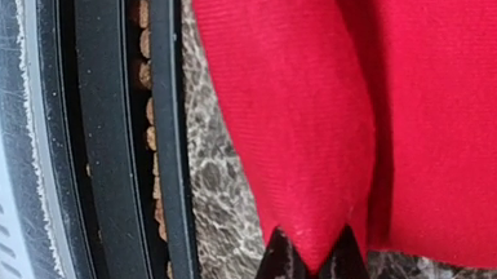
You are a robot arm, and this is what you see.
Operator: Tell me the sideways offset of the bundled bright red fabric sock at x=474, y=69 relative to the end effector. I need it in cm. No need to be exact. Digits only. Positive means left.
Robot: -3
